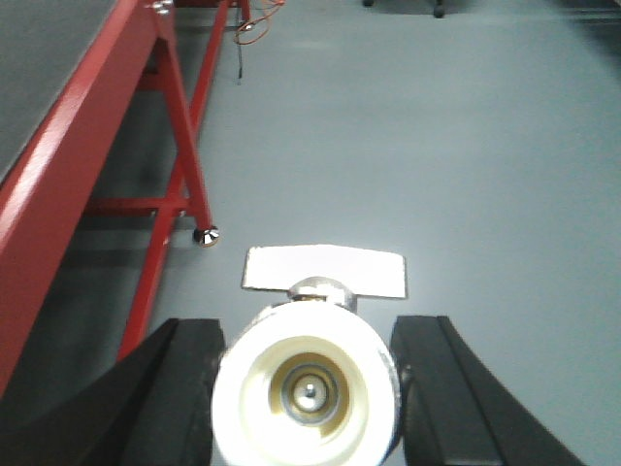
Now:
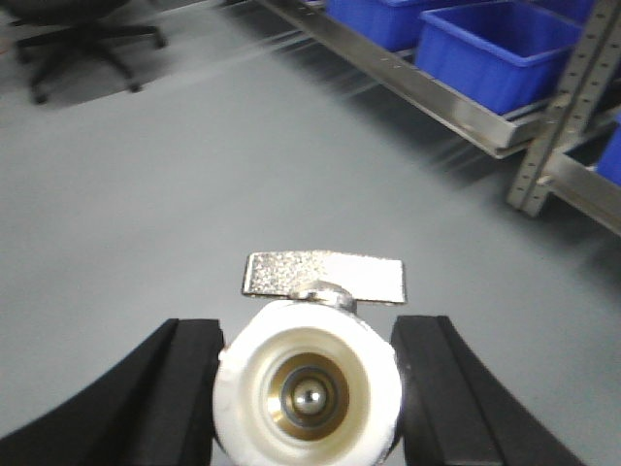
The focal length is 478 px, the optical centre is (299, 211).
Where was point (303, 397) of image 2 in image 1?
moved
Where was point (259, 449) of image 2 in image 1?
moved
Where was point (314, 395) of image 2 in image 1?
moved
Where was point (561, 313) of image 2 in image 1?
[592, 270]
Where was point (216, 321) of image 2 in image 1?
on the gripper
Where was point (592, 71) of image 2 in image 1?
out of view
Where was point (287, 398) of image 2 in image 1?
moved
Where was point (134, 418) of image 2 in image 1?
on the gripper
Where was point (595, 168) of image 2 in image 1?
out of view
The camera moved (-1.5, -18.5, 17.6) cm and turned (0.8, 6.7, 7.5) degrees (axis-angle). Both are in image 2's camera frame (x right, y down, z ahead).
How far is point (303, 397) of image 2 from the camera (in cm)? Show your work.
Match in image 1: it moved, so can't triangulate
Depth by eye ≈ 10.9 cm
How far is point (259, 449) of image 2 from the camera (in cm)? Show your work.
Match in image 1: it moved, so can't triangulate
Depth by eye ≈ 10.1 cm
